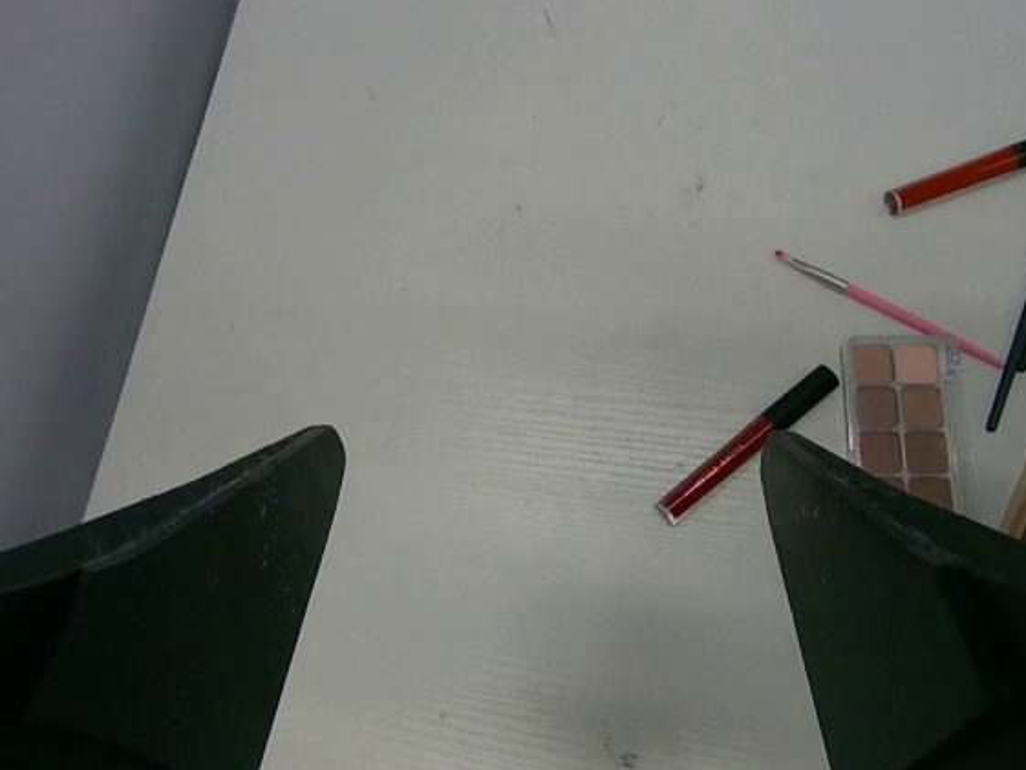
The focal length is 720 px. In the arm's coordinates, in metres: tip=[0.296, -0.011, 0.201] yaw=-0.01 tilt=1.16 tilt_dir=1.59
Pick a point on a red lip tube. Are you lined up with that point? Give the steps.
Red lip tube: at (818, 381)
Where the gripper would land if it went straight down: (599, 509)
Error right in the image ~ 0.103 m
Error up in the image ~ 0.057 m
Image right, in the arm's axes = (cos(yaw), sin(yaw)) = (cos(-0.01), sin(-0.01)) = (1.000, -0.010)
Image up, in the arm's axes = (-sin(yaw), cos(yaw)) = (0.010, 1.000)
Move = error right * image right + error up * image up = 0.103 * (1.000, -0.010) + 0.057 * (0.010, 1.000) = (0.104, 0.056) m
Goal = tip + move = (0.296, -0.011) + (0.104, 0.056) = (0.400, 0.045) m
Distance to move = sqrt(0.104**2 + 0.056**2) = 0.118 m
Lined up (within 0.02 m)? 0.118 >= 0.02, so no
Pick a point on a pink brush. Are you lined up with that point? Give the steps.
Pink brush: at (831, 280)
Where the gripper would land if it went straight down: (599, 509)
Error right in the image ~ 0.115 m
Error up in the image ~ 0.109 m
Image right, in the arm's axes = (cos(yaw), sin(yaw)) = (cos(-0.01), sin(-0.01)) = (1.000, -0.010)
Image up, in the arm's axes = (-sin(yaw), cos(yaw)) = (0.010, 1.000)
Move = error right * image right + error up * image up = 0.115 * (1.000, -0.010) + 0.109 * (0.010, 1.000) = (0.116, 0.108) m
Goal = tip + move = (0.296, -0.011) + (0.116, 0.108) = (0.412, 0.097) m
Distance to move = sqrt(0.116**2 + 0.108**2) = 0.158 m
Lined up (within 0.02 m)? 0.158 >= 0.02, so no
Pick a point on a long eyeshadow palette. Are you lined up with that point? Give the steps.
Long eyeshadow palette: at (900, 377)
Where the gripper would land if it went straight down: (599, 509)
Error right in the image ~ 0.143 m
Error up in the image ~ 0.059 m
Image right, in the arm's axes = (cos(yaw), sin(yaw)) = (cos(-0.01), sin(-0.01)) = (1.000, -0.010)
Image up, in the arm's axes = (-sin(yaw), cos(yaw)) = (0.010, 1.000)
Move = error right * image right + error up * image up = 0.143 * (1.000, -0.010) + 0.059 * (0.010, 1.000) = (0.144, 0.058) m
Goal = tip + move = (0.296, -0.011) + (0.144, 0.058) = (0.440, 0.047) m
Distance to move = sqrt(0.144**2 + 0.058**2) = 0.155 m
Lined up (within 0.02 m)? 0.155 >= 0.02, so no
